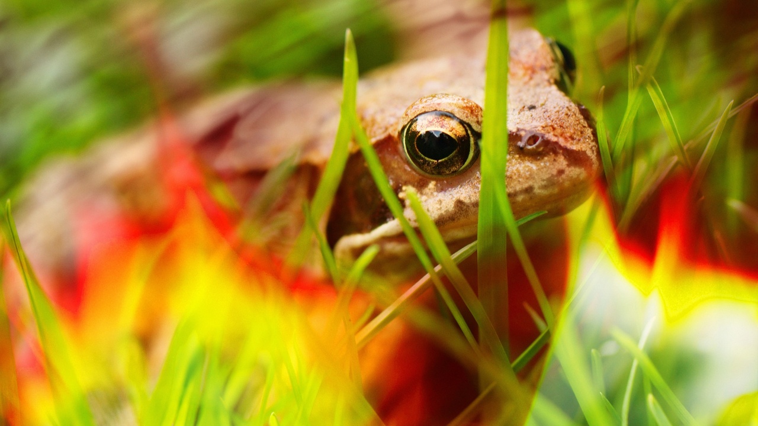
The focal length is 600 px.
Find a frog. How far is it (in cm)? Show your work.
Position in the image: (394, 136)
Opposite edges: (21, 205), (590, 123)
Size in the image = sqrt((590 - 21)^2 + (205 - 123)^2) = 575 px
Physical size: about 5.5 cm
Depth = focal length * physical size / size in the image = 600 * 5.5 / 575 = 5.7 cm
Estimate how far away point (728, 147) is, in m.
0.052
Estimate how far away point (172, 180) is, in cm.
7.7
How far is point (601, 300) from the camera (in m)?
0.043
